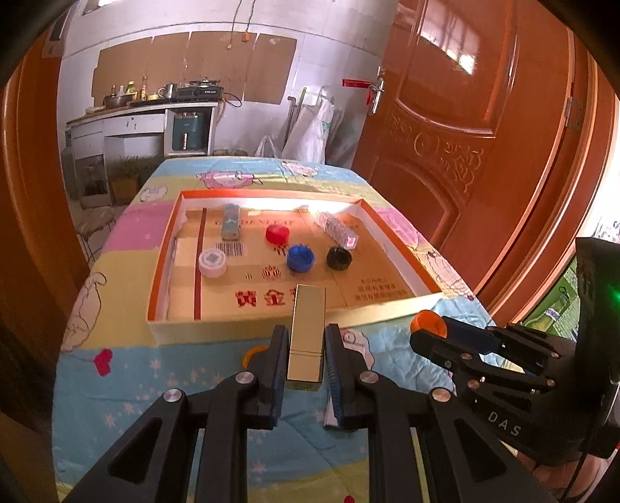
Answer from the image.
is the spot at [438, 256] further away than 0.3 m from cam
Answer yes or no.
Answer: yes
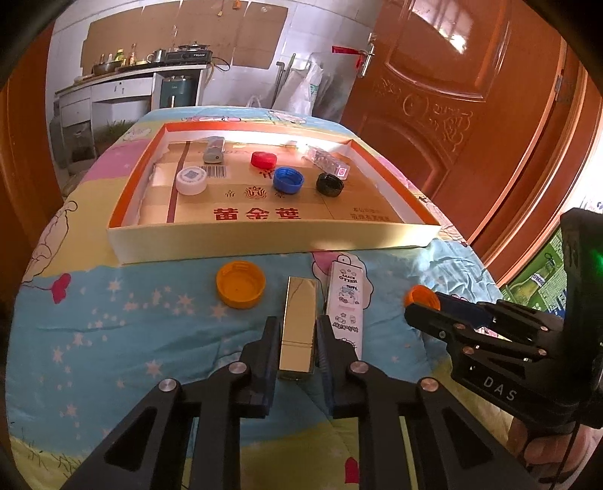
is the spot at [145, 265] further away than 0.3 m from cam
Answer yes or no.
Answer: no
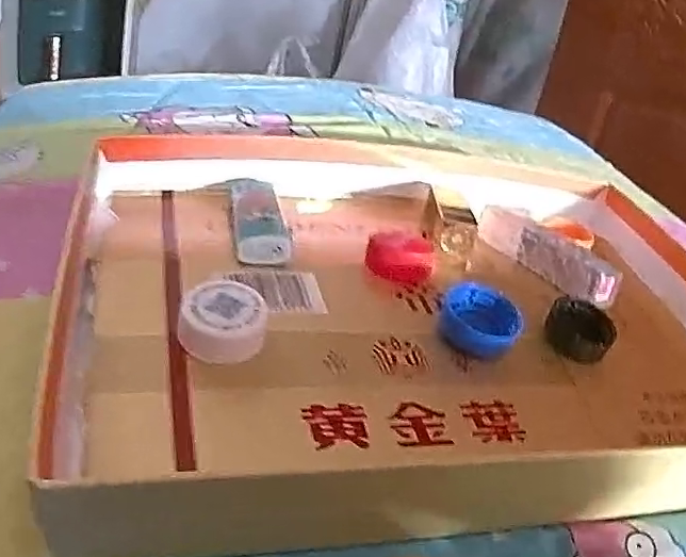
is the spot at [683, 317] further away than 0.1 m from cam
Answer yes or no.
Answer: yes
